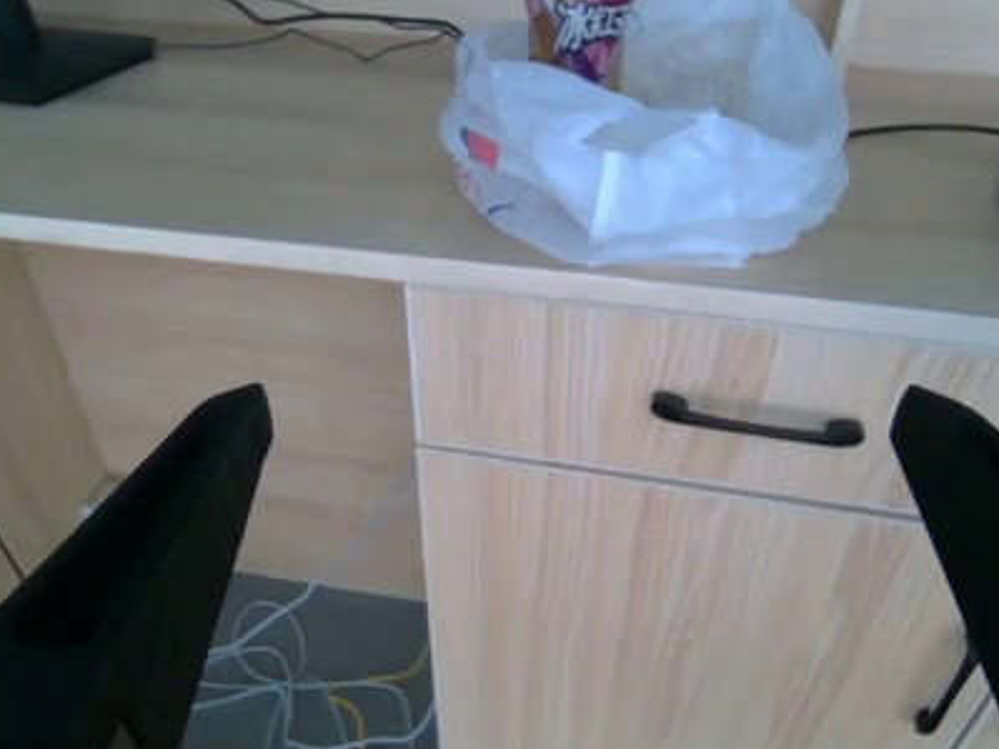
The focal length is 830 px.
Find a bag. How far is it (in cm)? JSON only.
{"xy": [682, 174], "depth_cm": 37.0}
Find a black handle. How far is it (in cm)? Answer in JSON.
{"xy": [669, 407], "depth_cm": 46.3}
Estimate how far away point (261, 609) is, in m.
1.29
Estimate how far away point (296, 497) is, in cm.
120.8
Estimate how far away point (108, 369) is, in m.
1.11
